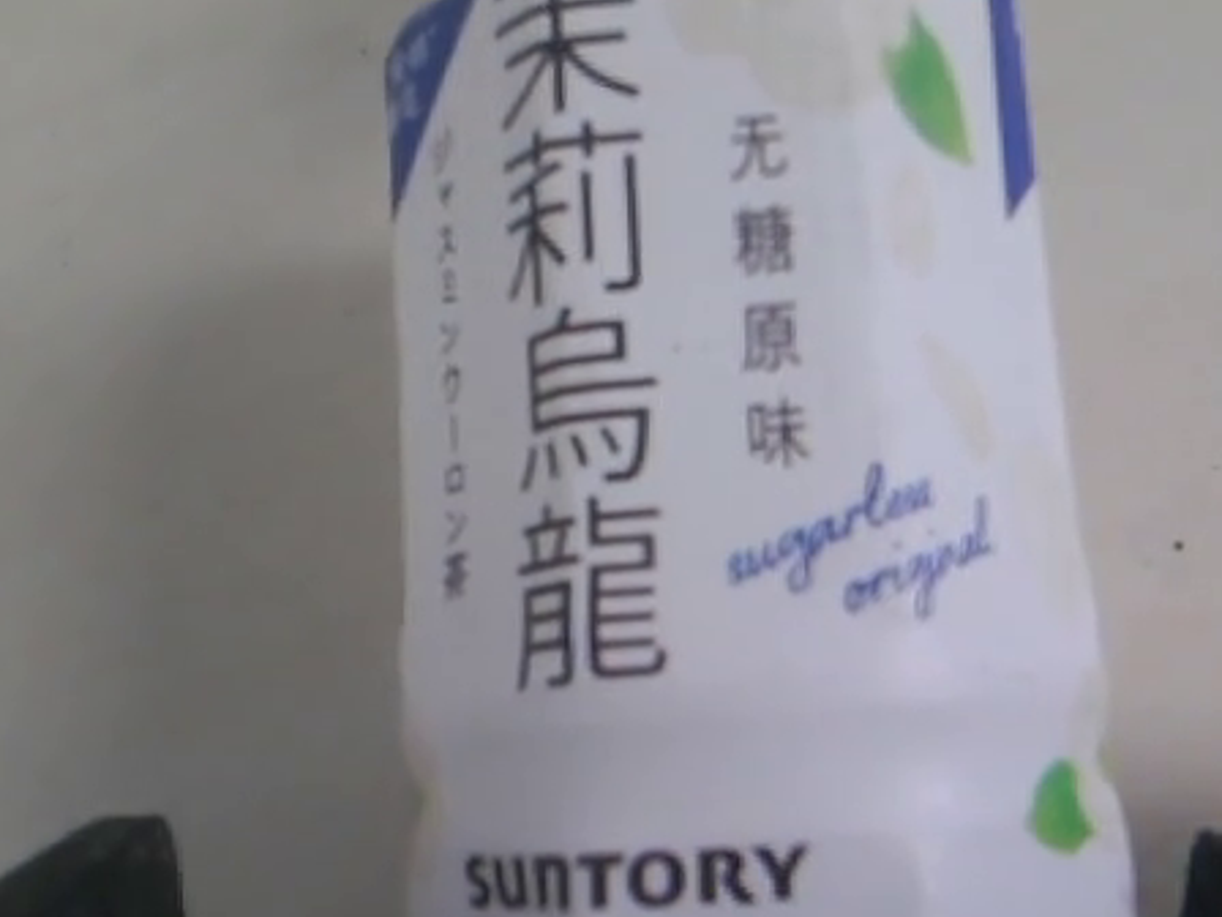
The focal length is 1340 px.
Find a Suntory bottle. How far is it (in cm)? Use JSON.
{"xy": [743, 653], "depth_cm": 9.7}
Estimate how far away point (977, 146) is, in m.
0.113
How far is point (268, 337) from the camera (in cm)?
17.0
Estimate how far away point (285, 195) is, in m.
0.172
